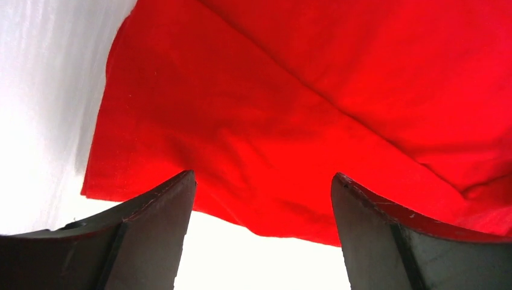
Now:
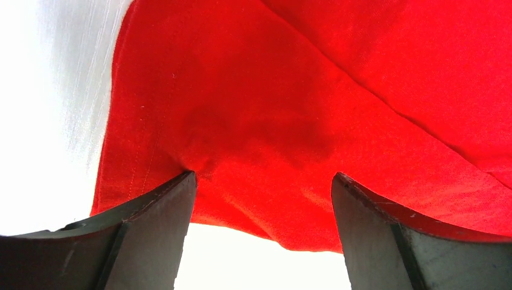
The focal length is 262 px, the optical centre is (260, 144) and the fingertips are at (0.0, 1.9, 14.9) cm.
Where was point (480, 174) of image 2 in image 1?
[418, 166]
